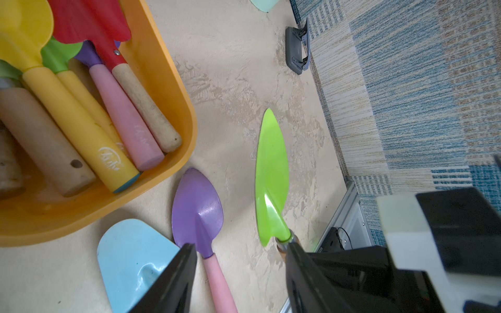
Pushing the grey hole punch at pixel (298, 64) in a straight line until it touches the wooden handle at pixel (166, 135): which way does the grey hole punch at pixel (298, 64) travel in the camera's view, left or right?

Left

Suppose the grey hole punch at pixel (298, 64) is pushed on its left side, camera view. Does it slide toward the pink handle at pixel (147, 154)?

No

If only the right half of the picture were blacked out, would the storage box at pixel (39, 215) be mostly blacked out too?

No

To get the wooden handle at pixel (166, 135) farther from the gripper, should someone slide it right or left in the camera image?

Left

Suppose you list the objects from nearest to farthest relative to the camera. Is the grey hole punch at pixel (298, 64) listed earlier than the pink handle at pixel (147, 154)?

No

